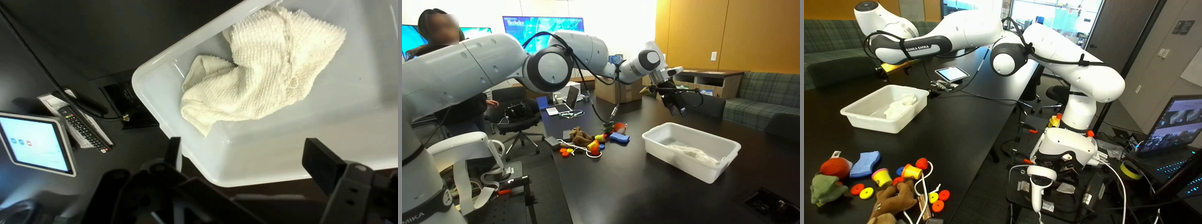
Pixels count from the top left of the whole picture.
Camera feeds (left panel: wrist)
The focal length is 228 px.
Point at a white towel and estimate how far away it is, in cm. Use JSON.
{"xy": [261, 68], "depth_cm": 28.6}
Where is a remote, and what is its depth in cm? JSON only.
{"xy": [84, 129], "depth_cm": 57.6}
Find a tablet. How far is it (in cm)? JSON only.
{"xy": [34, 143], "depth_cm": 64.9}
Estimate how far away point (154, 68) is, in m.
0.297
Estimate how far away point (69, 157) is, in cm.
61.9
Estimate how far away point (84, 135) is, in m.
0.589
